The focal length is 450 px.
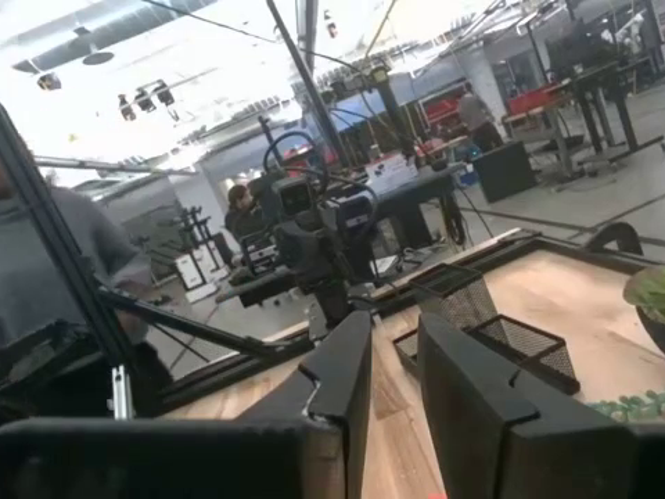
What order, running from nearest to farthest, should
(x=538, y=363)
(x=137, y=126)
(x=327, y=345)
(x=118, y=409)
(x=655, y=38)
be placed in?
(x=327, y=345), (x=538, y=363), (x=118, y=409), (x=655, y=38), (x=137, y=126)

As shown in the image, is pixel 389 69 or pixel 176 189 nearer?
pixel 389 69

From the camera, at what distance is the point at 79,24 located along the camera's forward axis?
3.465 m

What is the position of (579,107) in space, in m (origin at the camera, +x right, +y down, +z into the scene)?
(1.989, -1.142, 3.520)

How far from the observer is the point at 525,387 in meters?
0.067

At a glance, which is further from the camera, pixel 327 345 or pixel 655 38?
pixel 655 38

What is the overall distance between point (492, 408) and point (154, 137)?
14.296 feet

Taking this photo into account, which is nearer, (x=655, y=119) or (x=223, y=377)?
(x=223, y=377)

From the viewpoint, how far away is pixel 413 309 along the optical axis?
29.44 inches

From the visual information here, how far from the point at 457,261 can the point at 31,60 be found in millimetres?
3964

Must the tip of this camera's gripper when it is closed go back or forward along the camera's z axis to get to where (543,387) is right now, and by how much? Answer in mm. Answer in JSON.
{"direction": "back", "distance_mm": 41}

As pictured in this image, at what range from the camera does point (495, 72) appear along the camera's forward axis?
139.42 inches

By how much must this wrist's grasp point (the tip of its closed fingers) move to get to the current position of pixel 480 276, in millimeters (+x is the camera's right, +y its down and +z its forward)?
(145, 10, 373)

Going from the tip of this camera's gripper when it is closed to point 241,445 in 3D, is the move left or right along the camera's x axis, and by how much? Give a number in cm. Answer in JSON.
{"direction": "left", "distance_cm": 2.2}

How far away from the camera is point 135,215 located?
410.6 centimetres

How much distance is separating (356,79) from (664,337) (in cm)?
340.8

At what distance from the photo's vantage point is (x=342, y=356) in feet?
0.261

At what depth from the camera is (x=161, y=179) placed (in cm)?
408.3

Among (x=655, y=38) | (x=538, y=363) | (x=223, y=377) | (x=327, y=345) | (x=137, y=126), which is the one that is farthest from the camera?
(x=137, y=126)

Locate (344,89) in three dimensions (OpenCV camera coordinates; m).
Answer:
(0.093, -1.231, 3.470)

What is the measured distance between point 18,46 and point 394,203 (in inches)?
143.80

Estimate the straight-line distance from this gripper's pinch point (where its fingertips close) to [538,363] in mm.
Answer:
390

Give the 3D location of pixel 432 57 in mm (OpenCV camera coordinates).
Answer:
(803, -1531, 3560)

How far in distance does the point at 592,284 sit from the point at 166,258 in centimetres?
412.5

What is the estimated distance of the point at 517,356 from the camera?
1.533 ft

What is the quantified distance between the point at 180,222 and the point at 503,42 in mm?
3138

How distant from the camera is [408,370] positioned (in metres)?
0.561
